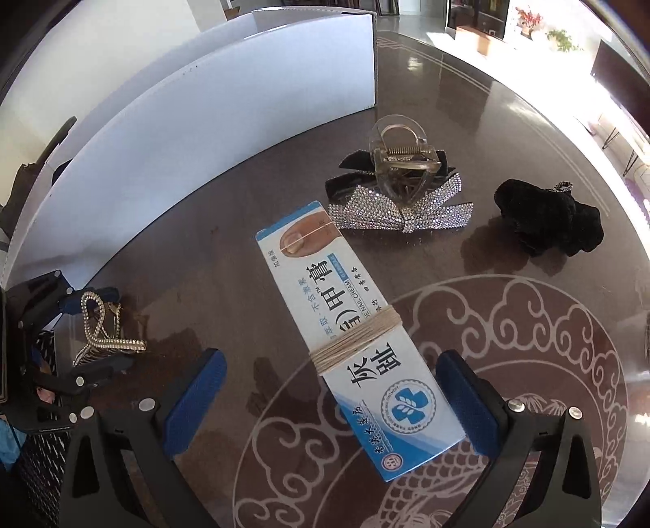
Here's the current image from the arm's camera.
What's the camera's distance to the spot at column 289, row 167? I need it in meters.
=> Roughly 0.171 meters from the viewpoint.
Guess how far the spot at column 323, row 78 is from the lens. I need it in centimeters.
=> Its depth is about 14.9 centimeters.
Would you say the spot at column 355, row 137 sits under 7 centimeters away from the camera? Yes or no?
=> no
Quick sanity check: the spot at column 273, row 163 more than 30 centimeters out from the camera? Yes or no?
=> no
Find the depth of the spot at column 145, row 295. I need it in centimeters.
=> That's 15.0 centimeters.
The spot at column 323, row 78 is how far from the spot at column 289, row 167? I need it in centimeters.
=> Just about 8.0 centimeters.
